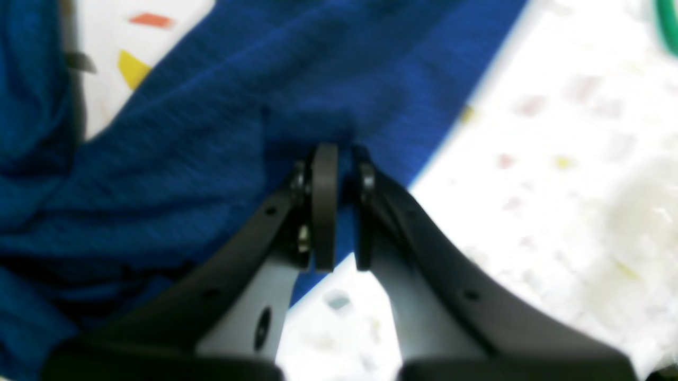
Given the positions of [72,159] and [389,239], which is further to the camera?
[72,159]

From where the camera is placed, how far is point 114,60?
9.8 centimetres

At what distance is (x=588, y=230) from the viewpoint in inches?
5.91

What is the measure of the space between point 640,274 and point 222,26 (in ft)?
0.814

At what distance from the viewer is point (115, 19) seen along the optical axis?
0.308ft

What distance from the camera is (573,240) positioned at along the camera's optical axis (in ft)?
0.497

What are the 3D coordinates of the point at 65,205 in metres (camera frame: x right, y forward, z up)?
(-0.102, 0.107, -0.006)

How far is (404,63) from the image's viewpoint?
0.110m

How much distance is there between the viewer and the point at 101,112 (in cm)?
10.3

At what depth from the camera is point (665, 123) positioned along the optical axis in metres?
0.133

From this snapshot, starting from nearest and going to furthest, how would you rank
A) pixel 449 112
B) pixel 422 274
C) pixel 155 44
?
pixel 422 274, pixel 155 44, pixel 449 112

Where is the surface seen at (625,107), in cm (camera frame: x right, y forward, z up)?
(12.8, 12.8, 3.7)

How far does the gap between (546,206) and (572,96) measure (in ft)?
0.170

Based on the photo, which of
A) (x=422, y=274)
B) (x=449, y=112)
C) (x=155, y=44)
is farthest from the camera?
(x=449, y=112)

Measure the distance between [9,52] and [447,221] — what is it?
176 mm

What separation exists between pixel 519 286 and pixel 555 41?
122 millimetres

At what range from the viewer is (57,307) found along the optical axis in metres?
0.122

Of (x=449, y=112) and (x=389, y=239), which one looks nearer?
(x=389, y=239)

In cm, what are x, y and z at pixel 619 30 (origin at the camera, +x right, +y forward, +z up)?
(11.4, 11.5, 6.5)

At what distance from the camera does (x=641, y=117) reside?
0.428 feet

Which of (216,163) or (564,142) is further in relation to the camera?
(564,142)

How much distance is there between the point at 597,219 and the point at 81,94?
23.3 centimetres
